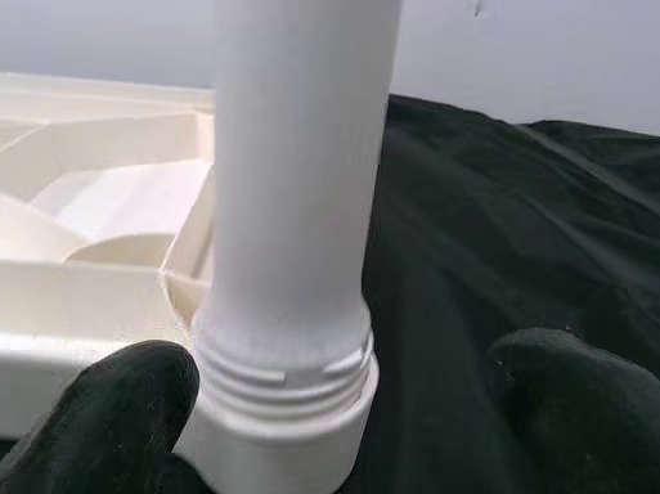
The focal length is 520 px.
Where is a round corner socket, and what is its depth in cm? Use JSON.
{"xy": [265, 463], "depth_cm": 13.4}
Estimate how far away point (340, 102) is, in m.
0.096
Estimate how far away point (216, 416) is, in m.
0.130
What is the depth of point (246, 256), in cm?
11.3
